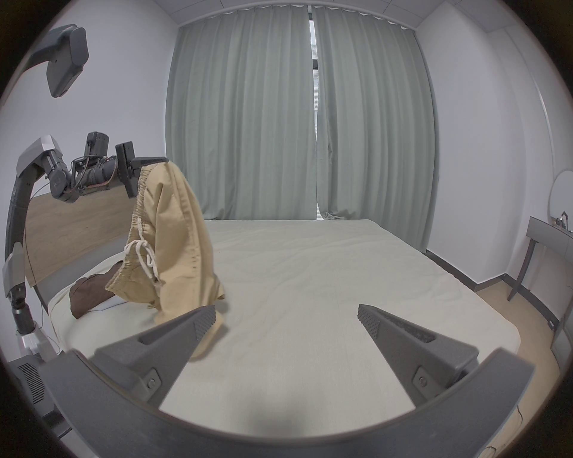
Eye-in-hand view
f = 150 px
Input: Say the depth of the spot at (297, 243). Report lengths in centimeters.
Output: 91.6 centimeters
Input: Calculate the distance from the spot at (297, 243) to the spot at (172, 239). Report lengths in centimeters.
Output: 72.7 centimeters
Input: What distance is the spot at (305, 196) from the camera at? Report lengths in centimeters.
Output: 141.0 centimeters
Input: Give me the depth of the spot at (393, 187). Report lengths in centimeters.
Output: 128.4 centimeters
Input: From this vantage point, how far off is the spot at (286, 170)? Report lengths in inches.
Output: 52.6 inches
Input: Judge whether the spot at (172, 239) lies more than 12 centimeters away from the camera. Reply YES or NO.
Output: YES
